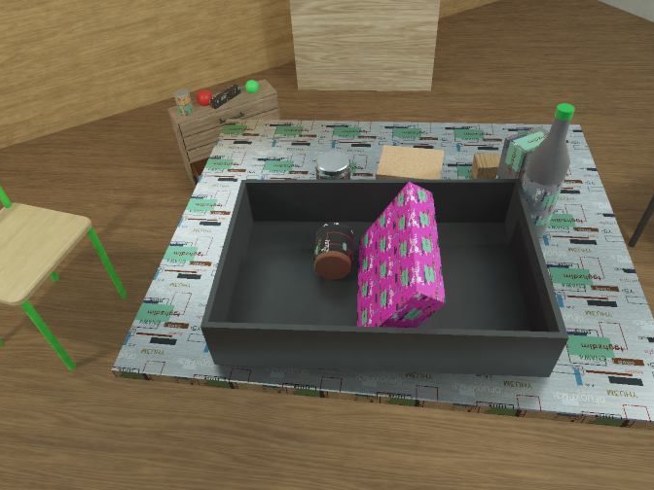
[request] Work out how far the box at <401, 263> is from the camera's viewpoint.
[reply] Roughly 90.5 centimetres
[request] Has the block at <485, 165> got more than 70 centimetres of space between it and the camera? Write 1 for yes and 0 for no.
[reply] 1
[request] How far does the camera sit from the bottle at <548, 170>?
[reply] Roughly 102.4 centimetres
[request] Order the point at <573, 134> and the point at <486, 236> by distance to the camera: which is closest?
[reply] The point at <486, 236>
[request] Next: the point at <514, 283> or the point at <470, 390>, which is closer to the camera?
[reply] The point at <470, 390>
[request] Which of the jar at <334, 251> and the point at <287, 161> is at the greater distance from the camera?
[reply] The point at <287, 161>
[request] For the point at <48, 321> and the point at <506, 155>, whose distance to the camera is larger?
[reply] The point at <48, 321>
[request] Tell me how far it is between the bottle at <548, 170> and the point at <486, 236>.
[reply] Roughly 20.2 centimetres
